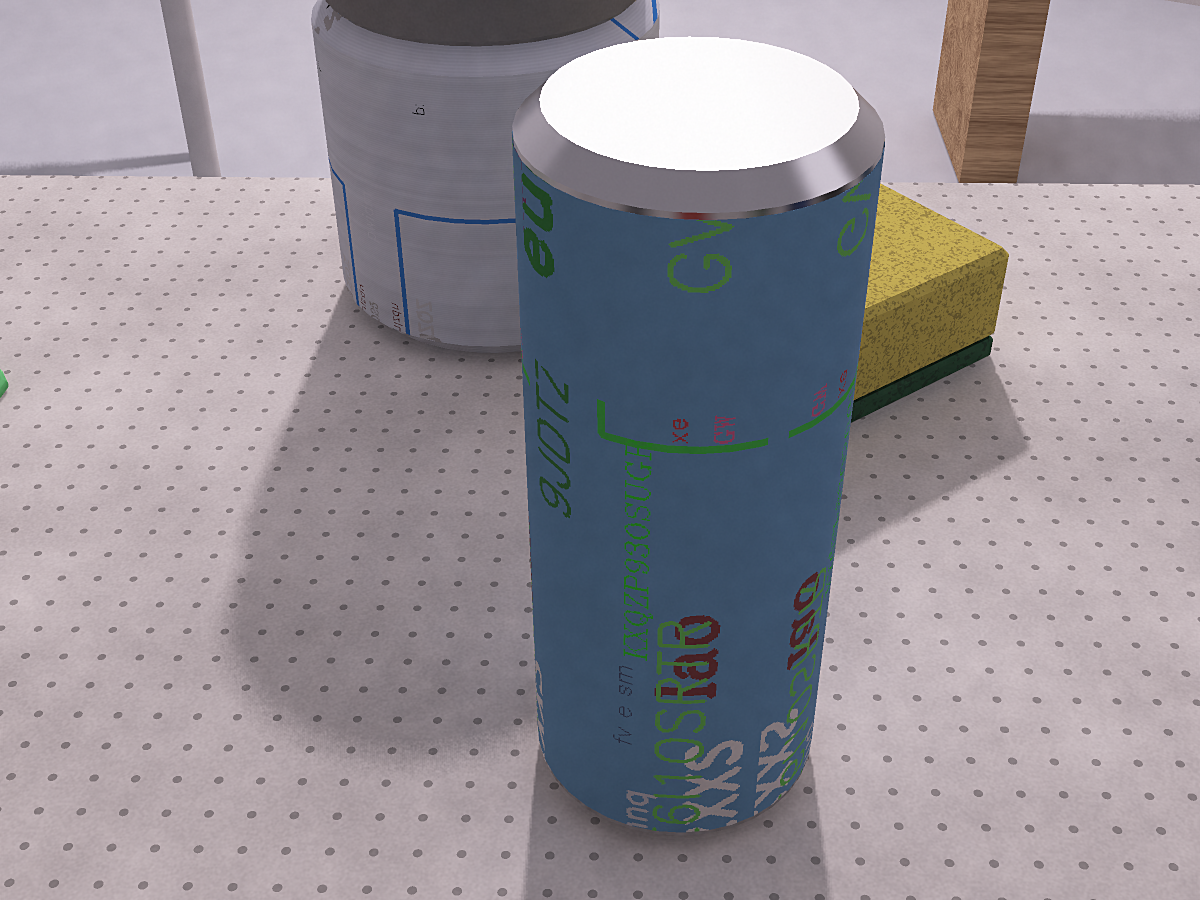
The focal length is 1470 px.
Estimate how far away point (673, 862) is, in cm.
26.6
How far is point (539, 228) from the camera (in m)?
0.205
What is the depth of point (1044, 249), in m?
0.442
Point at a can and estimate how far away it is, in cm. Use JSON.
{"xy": [687, 412], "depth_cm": 20.9}
